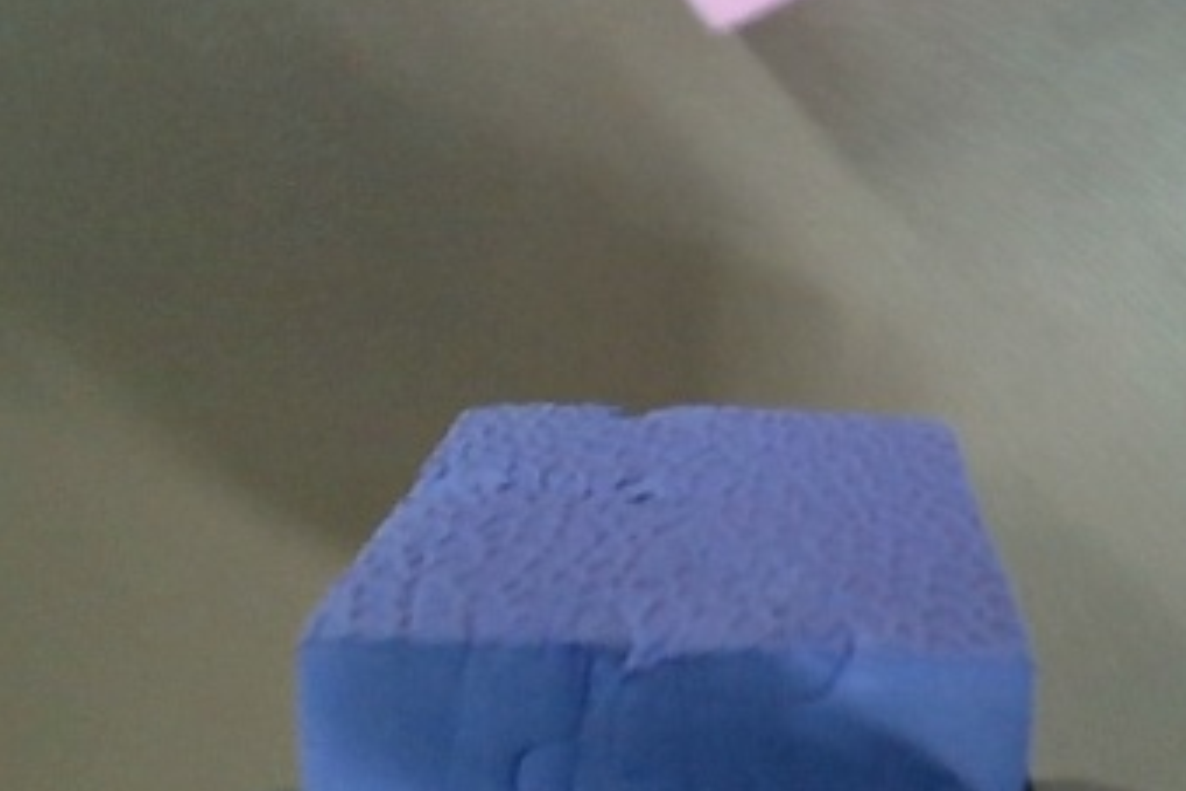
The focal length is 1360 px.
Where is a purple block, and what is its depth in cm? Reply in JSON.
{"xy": [673, 684], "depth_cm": 10.1}
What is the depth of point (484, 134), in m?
0.205
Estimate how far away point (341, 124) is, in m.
0.204
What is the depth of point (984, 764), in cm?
10.3
